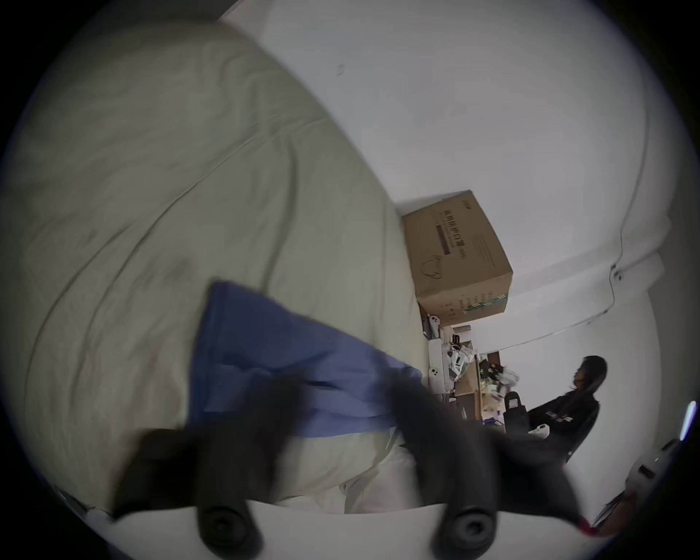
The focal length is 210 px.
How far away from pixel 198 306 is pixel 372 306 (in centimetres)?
39.4

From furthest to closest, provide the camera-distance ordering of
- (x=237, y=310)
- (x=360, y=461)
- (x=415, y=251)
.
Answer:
(x=415, y=251) → (x=360, y=461) → (x=237, y=310)

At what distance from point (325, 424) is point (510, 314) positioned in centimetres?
338.1

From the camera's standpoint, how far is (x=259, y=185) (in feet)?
0.919

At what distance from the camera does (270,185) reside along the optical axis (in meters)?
0.304

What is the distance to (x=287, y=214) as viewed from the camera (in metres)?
0.321

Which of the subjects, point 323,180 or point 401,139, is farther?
point 401,139

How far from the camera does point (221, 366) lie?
0.163 metres

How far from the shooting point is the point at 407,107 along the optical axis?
2.303 feet

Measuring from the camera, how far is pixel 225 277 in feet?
0.665

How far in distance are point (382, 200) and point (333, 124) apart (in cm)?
42.5

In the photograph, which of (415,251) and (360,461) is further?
(415,251)

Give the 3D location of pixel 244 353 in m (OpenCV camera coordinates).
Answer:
(-0.111, 0.076, 0.190)

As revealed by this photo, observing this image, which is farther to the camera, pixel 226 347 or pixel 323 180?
pixel 323 180

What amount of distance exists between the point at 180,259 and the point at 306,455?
0.917 feet

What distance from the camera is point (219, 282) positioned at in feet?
0.631

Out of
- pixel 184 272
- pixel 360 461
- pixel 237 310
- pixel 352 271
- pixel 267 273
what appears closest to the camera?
pixel 184 272

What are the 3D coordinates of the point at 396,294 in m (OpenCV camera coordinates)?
(0.161, 0.048, 0.702)

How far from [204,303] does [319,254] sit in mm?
227

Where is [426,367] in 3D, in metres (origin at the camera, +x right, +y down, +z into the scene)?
(0.353, 0.401, 0.865)

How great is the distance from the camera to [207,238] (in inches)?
7.57

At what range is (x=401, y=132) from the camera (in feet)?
2.696

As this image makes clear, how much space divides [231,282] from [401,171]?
1092mm
